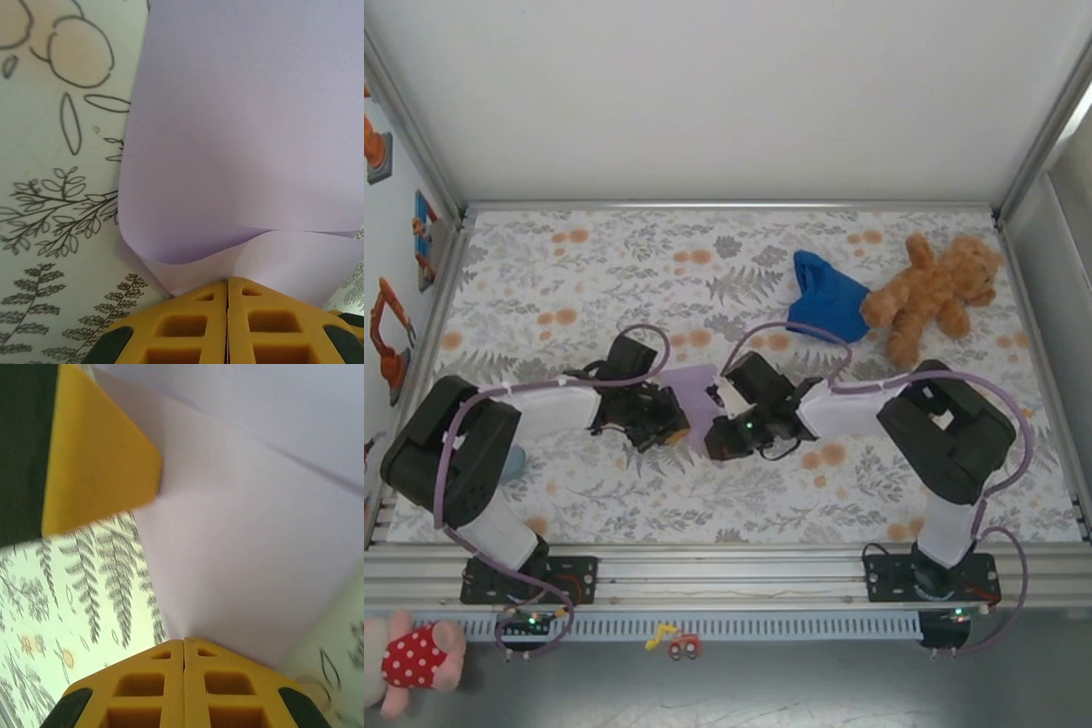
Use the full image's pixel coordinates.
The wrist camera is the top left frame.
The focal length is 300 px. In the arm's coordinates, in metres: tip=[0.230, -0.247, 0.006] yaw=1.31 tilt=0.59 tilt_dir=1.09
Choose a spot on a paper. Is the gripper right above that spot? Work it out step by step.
Paper: pixel (284, 114)
Spot straight below the gripper: (224, 290)
Offset right in the picture ≈ 0.020 m
Offset up in the picture ≈ 0.054 m
Picture right, in the arm's axes = (cos(yaw), sin(yaw)) = (cos(1.31), sin(1.31)) = (0.258, 0.966)
Picture up, in the arm's axes = (-sin(yaw), cos(yaw)) = (-0.966, 0.258)
Move = offset right × picture right + offset up × picture up = 0.020 × (0.258, 0.966) + 0.054 × (-0.966, 0.258) = (-0.047, 0.033) m
New position = tip + move = (0.230, -0.247) + (-0.047, 0.033) = (0.183, -0.214) m
Length of the move = √((-0.047)² + 0.033²) = 0.057 m
Lined up (within 0.02 m)? 0.057 ≥ 0.02, so no
